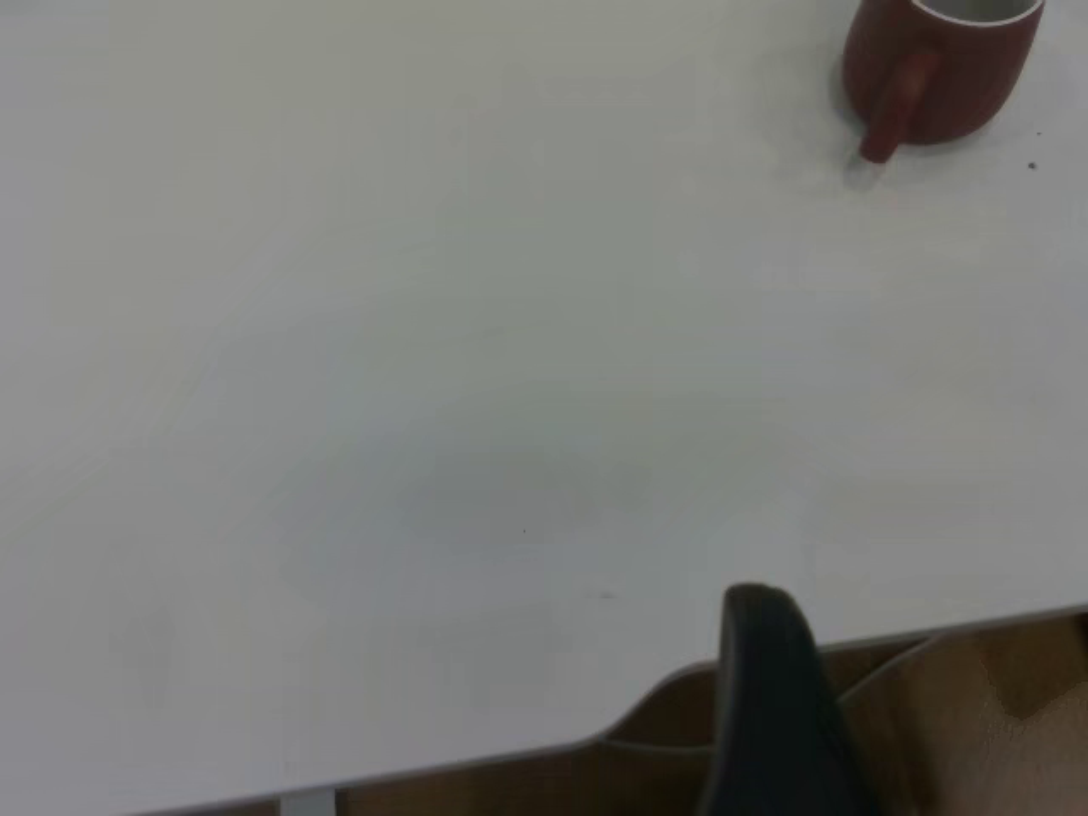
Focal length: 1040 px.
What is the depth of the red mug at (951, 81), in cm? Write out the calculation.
Real span ≈ 8.5 cm
Opposite edges: (844, 81), (1015, 81)
Span in pixels = 1015 - 844 = 171 px
Depth = focal length * real span / span in pixels = 1040 * 8.5 / 171 = 51.7 cm
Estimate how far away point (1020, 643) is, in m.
1.30
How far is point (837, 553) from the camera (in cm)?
47.7
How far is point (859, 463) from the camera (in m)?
0.49
